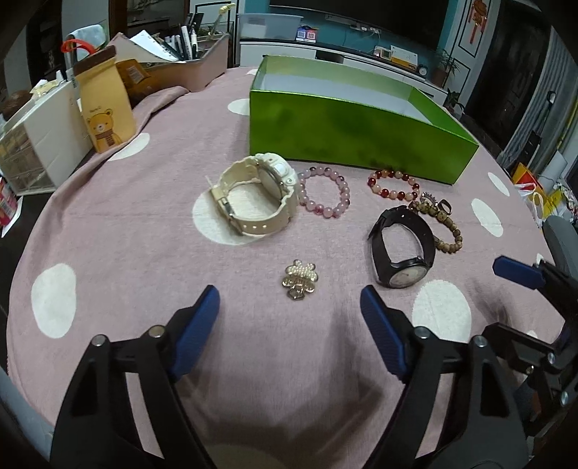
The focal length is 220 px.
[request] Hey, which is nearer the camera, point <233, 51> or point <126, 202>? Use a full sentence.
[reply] Of point <233, 51> and point <126, 202>, the shallower in depth is point <126, 202>.
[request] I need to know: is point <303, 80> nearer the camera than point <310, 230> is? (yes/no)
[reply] No
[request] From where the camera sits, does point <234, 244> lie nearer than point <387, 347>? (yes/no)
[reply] No
